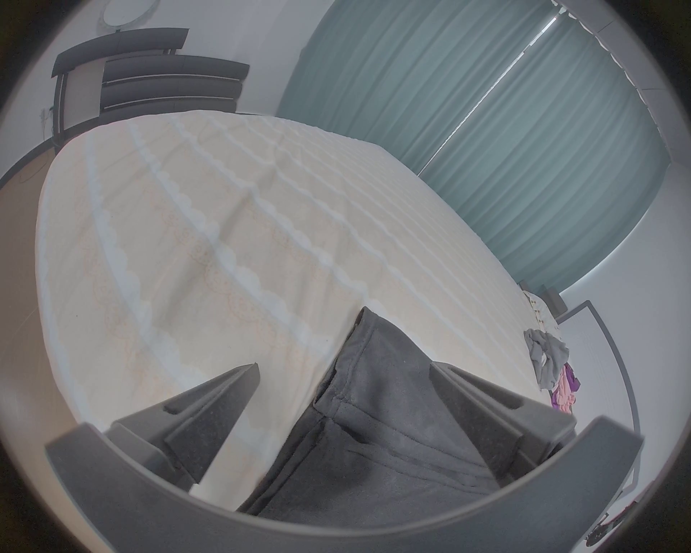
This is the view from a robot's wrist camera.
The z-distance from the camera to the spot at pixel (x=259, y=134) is 306 mm.
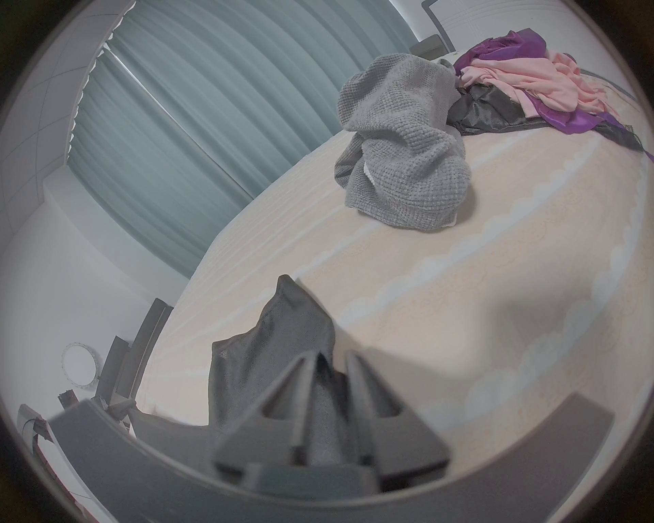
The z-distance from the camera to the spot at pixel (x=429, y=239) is 119 mm.
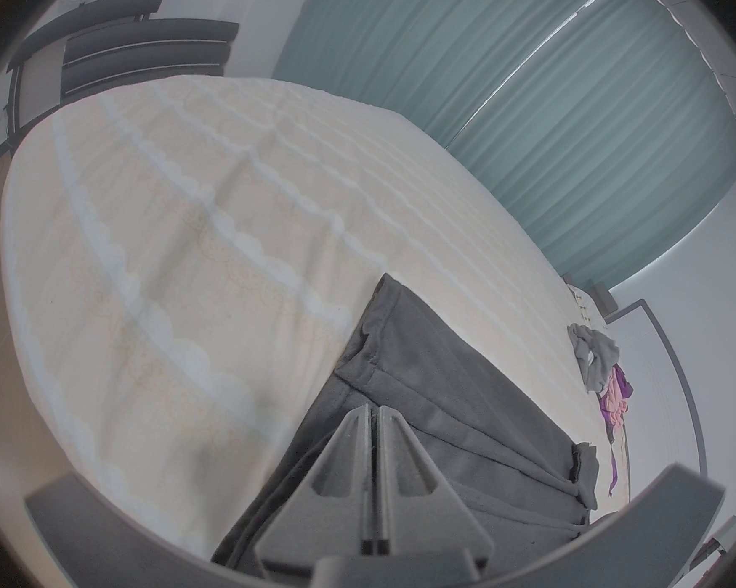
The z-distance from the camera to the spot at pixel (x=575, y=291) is 1136 mm.
